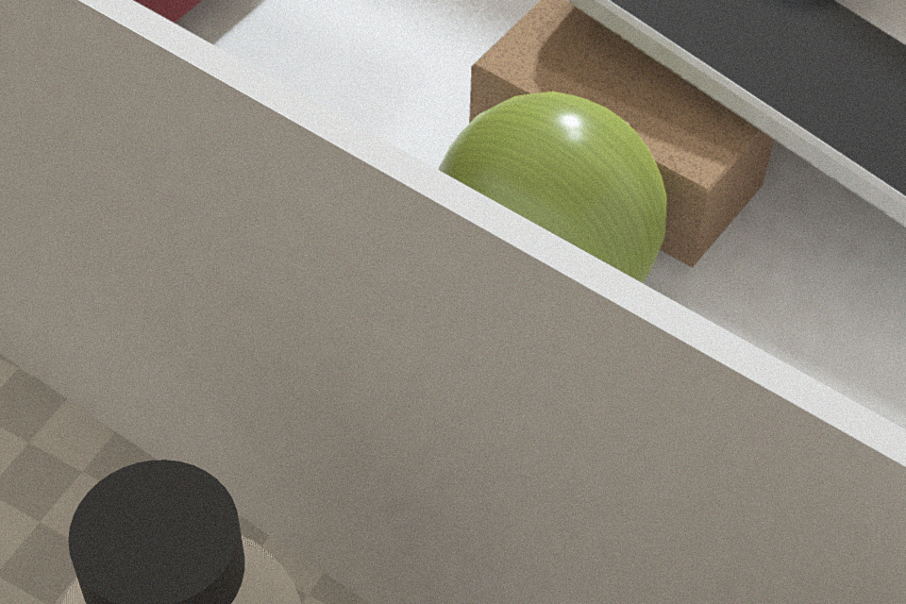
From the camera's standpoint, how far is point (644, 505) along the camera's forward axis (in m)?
0.32

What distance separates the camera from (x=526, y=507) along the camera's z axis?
35.1 cm

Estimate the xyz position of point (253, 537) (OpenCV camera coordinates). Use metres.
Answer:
(-0.052, 0.062, 0.449)

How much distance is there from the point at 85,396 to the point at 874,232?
0.24 metres

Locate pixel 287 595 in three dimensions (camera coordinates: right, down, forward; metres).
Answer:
(-0.032, 0.057, 0.333)

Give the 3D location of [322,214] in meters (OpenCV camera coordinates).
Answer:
(-0.025, -0.016, 0.323)

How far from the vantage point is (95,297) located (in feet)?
1.36

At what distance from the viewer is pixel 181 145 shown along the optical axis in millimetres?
339

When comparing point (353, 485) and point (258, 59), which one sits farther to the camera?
point (258, 59)

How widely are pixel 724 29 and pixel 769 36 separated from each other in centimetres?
1.5

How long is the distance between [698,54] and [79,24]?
0.697 ft

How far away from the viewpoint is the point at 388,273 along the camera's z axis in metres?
0.32

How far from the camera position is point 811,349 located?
486 millimetres

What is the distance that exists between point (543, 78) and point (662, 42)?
37mm

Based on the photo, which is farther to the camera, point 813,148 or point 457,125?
point 457,125

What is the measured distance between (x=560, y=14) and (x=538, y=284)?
239 millimetres

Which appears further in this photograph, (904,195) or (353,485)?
(904,195)

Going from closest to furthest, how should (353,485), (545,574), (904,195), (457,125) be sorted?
(545,574), (353,485), (904,195), (457,125)

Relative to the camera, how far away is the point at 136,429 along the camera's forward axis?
0.46m

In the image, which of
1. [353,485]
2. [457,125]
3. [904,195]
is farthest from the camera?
[457,125]

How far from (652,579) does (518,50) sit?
8.43 inches

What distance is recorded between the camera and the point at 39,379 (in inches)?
18.84

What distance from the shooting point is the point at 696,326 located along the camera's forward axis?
0.28 metres
